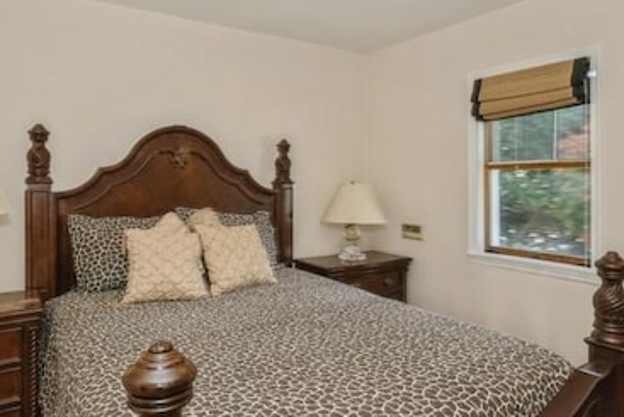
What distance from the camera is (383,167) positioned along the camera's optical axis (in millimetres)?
3889

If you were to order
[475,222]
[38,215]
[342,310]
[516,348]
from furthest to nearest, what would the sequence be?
[475,222] > [38,215] > [342,310] > [516,348]

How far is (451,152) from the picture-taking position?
11.0ft

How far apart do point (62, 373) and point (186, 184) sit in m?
1.47

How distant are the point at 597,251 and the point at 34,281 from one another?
2935 mm

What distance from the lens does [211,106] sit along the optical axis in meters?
3.27

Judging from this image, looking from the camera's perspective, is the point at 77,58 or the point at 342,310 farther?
the point at 77,58

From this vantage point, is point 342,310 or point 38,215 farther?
point 38,215

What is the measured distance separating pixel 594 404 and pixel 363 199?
208 cm

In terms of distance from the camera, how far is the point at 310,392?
4.44 feet

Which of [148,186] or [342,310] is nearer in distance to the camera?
[342,310]

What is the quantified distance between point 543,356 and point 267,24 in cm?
257

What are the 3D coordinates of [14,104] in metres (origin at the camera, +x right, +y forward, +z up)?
(-1.59, 2.61, 0.56)

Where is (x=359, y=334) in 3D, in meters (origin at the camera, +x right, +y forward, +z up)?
(0.18, 1.87, -0.46)

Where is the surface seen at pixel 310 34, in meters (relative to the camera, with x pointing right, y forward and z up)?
(-0.01, 3.51, 1.25)

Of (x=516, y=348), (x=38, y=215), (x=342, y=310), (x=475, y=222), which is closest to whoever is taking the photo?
(x=516, y=348)

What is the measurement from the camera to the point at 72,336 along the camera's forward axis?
1.97 m

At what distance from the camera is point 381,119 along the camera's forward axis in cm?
390

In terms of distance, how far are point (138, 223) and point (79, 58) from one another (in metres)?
1.01

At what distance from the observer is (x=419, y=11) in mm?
3010

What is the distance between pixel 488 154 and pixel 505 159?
0.12 metres

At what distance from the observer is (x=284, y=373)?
4.88 feet

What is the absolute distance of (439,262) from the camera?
3465 millimetres
